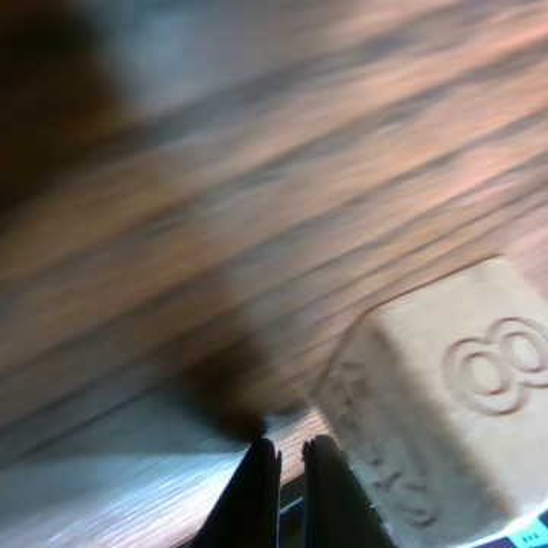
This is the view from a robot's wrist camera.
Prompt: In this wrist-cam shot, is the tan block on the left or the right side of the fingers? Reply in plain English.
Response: Should be right.

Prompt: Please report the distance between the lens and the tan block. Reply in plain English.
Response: It's about 6.2 centimeters away.

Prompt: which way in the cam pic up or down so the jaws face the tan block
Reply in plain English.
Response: Camera frame says up.

